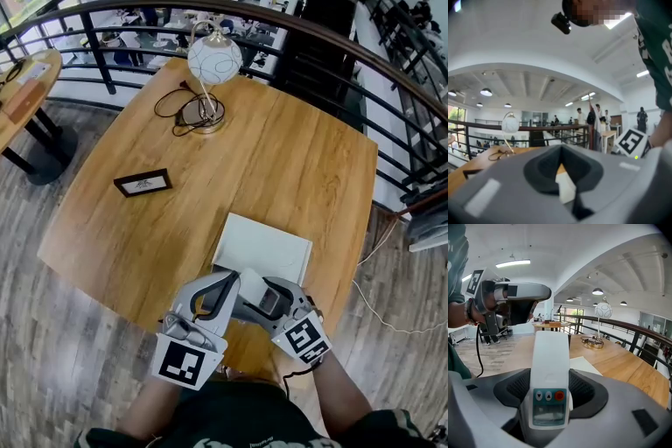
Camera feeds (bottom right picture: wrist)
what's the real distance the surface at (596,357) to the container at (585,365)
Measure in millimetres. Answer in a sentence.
The estimated distance from the container at (585,365) to the surface at (596,357) is 228 millimetres.
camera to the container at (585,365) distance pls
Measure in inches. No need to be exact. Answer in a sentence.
In this image, the depth of the container at (585,365) is roughly 10 inches.
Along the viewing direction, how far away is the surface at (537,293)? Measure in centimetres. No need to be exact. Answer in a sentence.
The surface at (537,293) has a depth from the camera of 10 centimetres.
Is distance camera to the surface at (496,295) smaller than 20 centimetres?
Yes.
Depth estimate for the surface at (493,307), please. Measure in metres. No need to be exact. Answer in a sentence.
Measured from the camera, the surface at (493,307) is 0.09 metres away.
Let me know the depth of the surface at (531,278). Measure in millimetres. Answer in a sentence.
The depth of the surface at (531,278) is 2560 millimetres.
